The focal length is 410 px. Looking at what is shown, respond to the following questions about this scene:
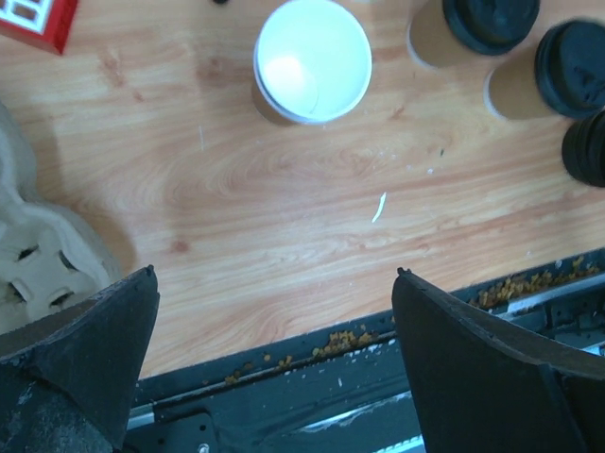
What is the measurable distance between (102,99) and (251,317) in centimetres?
24.6

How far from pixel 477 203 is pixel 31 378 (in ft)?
1.569

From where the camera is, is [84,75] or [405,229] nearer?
[84,75]

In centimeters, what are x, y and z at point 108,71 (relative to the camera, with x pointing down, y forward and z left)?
(-13.9, 35.5, 17.4)

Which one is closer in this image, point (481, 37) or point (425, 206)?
point (481, 37)

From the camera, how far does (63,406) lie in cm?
7.9

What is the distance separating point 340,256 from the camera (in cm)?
42.9

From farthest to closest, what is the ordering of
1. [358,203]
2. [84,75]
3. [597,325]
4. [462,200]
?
[597,325] → [462,200] → [358,203] → [84,75]

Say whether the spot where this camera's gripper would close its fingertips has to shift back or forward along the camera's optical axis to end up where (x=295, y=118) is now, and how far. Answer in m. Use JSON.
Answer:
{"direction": "forward", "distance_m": 0.162}

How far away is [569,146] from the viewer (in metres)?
0.493

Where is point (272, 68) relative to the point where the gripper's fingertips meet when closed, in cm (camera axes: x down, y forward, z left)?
(-13.5, 15.1, 1.2)

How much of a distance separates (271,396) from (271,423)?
0.027 metres

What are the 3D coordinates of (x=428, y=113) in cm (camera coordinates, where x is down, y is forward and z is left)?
(-12.2, 45.2, -13.6)

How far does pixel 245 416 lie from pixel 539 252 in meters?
0.390

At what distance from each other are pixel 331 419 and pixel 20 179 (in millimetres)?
365

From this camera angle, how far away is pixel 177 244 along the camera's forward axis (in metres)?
0.380

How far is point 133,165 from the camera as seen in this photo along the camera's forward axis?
36.5 cm

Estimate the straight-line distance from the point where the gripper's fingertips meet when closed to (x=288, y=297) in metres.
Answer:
0.271

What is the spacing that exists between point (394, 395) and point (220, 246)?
0.833 ft

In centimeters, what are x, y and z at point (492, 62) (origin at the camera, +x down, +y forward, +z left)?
(-18.5, 47.2, -21.3)

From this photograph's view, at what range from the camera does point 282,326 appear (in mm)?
414

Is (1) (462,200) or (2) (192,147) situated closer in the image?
(2) (192,147)

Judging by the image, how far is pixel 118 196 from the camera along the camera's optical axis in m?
0.362

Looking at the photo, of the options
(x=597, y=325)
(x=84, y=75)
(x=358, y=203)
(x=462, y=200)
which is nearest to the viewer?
(x=84, y=75)

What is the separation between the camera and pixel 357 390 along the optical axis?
442mm

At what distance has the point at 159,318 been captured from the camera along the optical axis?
1.238ft

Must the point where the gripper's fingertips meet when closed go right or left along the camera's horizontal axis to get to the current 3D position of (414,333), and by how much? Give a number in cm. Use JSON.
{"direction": "right", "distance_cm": 4.5}
